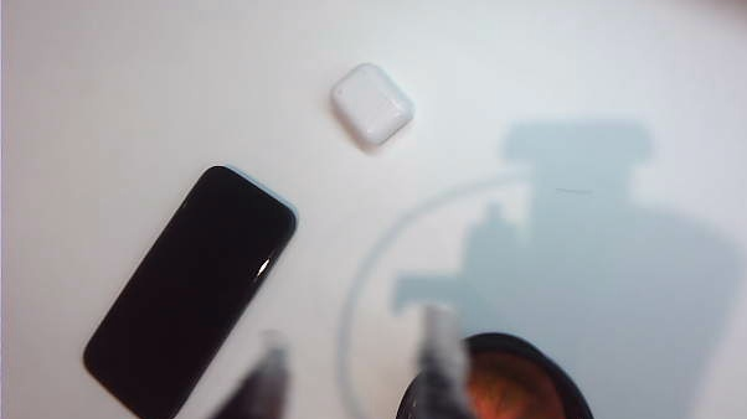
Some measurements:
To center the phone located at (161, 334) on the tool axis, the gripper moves 16 cm left and 23 cm down.
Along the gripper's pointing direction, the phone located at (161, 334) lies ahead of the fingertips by 19 cm.
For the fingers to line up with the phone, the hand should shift 16 cm left.
